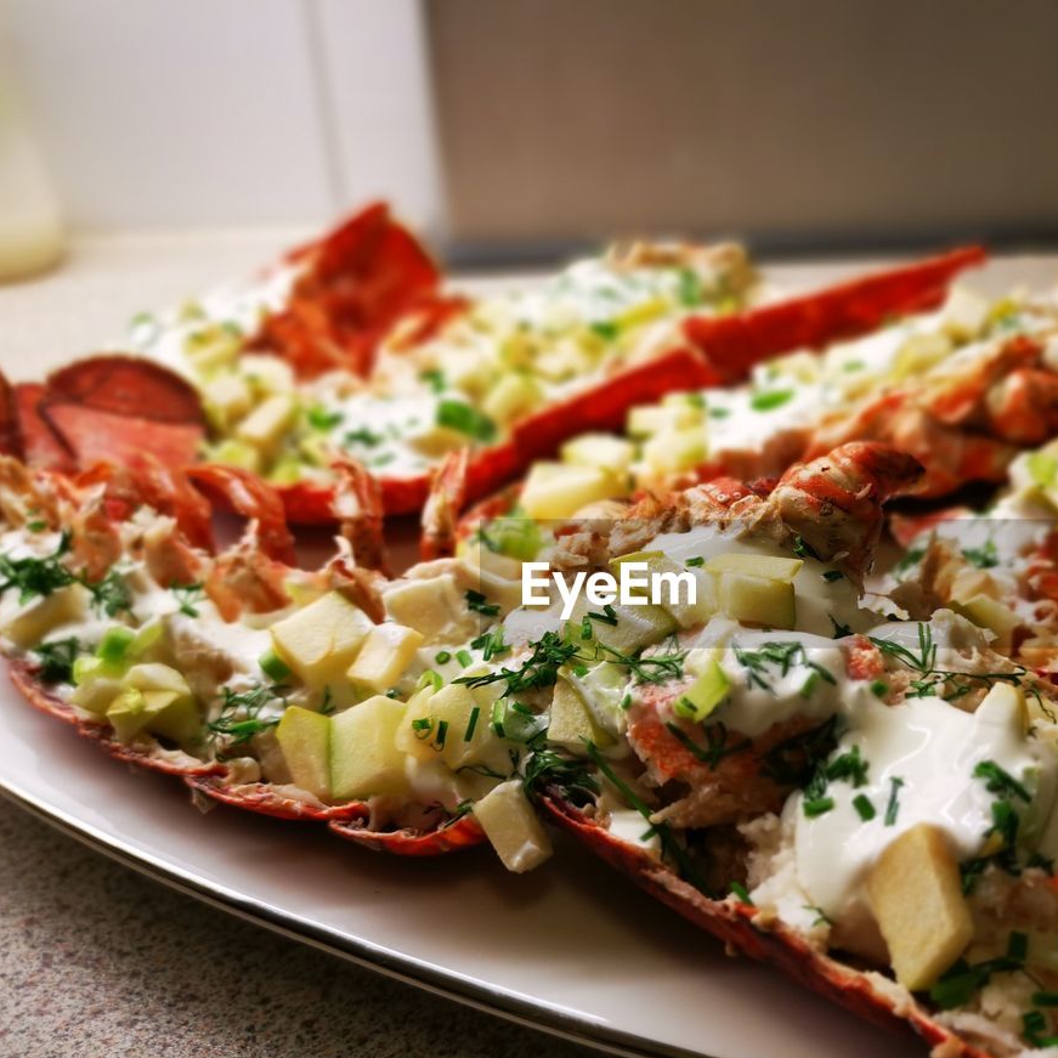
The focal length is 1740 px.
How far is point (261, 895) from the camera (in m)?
0.244
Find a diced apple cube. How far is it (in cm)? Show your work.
Pixel: (920, 905)
Endpoints: (912, 827), (927, 988)
Size in pixels = √((927 − 912)² + (988 − 827)²) = 162 px
Real size ≈ 1.9 cm
Depth = focal length × real size ÷ size in pixels = 1740 × 1.9 ÷ 162 = 20.4 cm
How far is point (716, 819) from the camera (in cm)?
22.9
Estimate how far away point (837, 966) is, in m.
0.214
